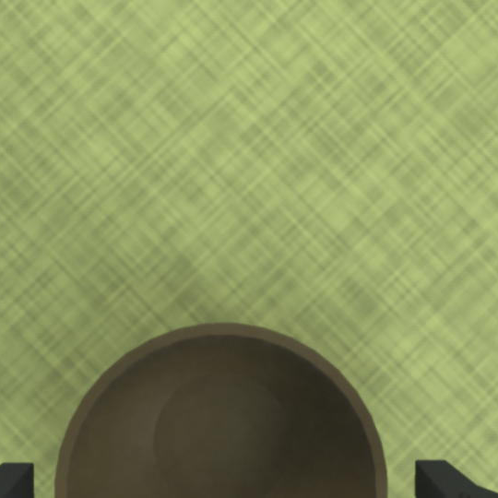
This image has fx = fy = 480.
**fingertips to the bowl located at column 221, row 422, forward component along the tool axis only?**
Around 1.7 cm forward.

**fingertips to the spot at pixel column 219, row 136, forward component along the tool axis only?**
Around 2.6 cm forward.

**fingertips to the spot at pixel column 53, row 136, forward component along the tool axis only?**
Around 2.6 cm forward.

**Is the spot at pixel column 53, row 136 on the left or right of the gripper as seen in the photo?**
Left, no doubt.

